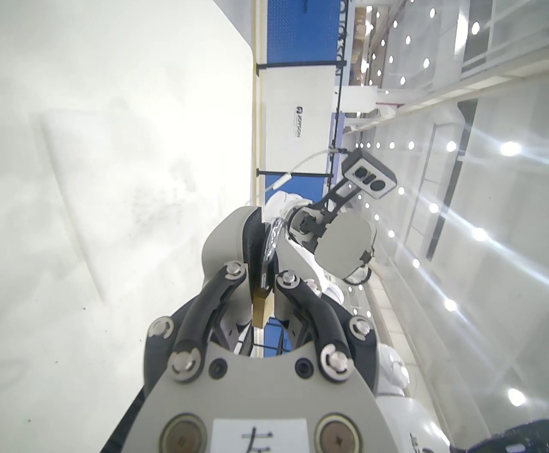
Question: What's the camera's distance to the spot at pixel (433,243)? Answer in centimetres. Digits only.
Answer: 494.3

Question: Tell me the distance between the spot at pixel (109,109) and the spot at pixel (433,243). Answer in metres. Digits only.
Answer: 6.427

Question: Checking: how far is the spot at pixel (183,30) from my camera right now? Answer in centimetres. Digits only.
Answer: 28.3

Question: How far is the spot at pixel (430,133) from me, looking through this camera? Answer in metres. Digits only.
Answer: 4.939

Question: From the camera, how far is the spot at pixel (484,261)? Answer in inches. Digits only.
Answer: 146.9

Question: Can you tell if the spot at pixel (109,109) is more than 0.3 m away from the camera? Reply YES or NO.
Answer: NO.

